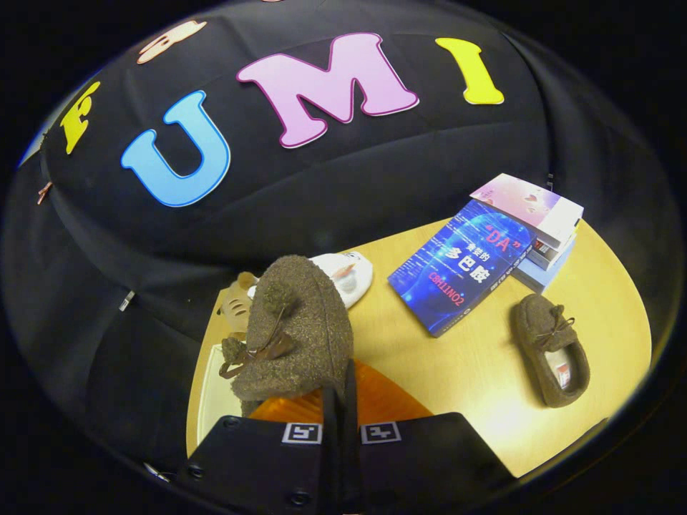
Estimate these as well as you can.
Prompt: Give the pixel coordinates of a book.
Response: (x=461, y=276)

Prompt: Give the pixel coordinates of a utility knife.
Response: I'd need a view that shows the utility knife, and this one doesn't.

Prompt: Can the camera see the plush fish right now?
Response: No.

